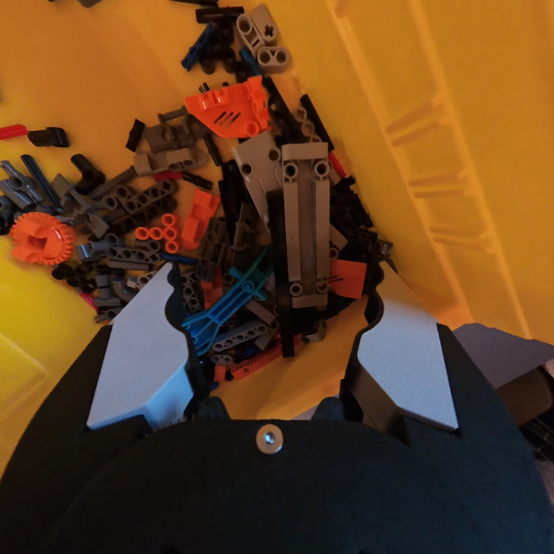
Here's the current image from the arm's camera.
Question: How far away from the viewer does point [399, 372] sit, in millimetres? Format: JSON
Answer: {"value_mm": 68}

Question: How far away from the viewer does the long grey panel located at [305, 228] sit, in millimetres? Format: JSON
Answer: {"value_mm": 132}

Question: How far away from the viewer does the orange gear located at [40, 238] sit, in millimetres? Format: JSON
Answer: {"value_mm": 134}

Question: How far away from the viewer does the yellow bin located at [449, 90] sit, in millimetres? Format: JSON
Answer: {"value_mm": 64}

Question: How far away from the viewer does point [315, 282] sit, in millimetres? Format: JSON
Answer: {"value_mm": 142}

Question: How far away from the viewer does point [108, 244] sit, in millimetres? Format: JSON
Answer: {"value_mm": 139}

